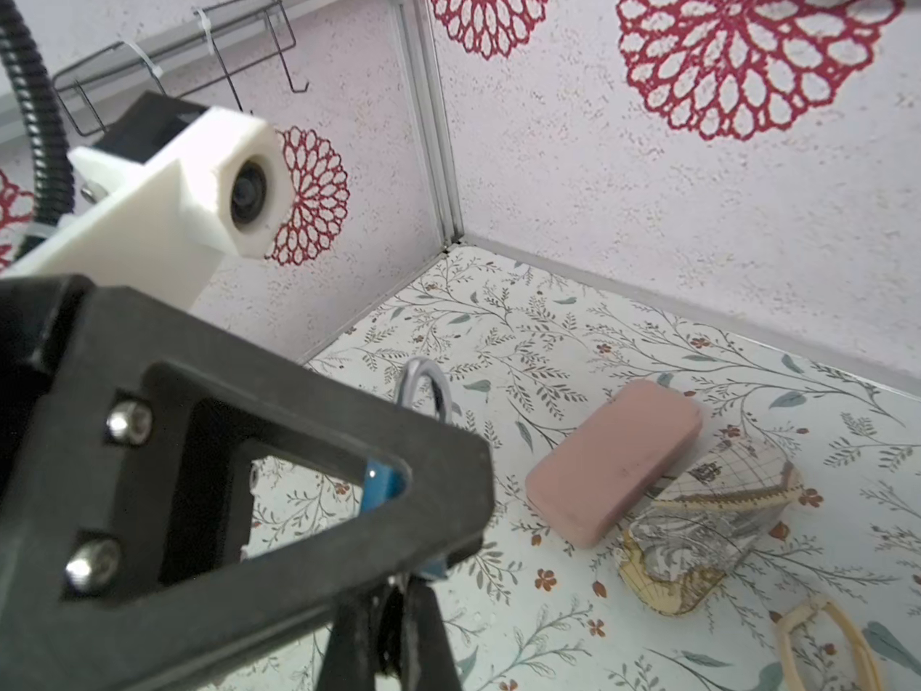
**Question:** In the direction the gripper is pointing, how far off is the pink case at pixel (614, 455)?
**Answer:** 10.3 inches

**Question:** Test item: indicate whether the pink case is located left or right of the gripper.
**Answer:** right

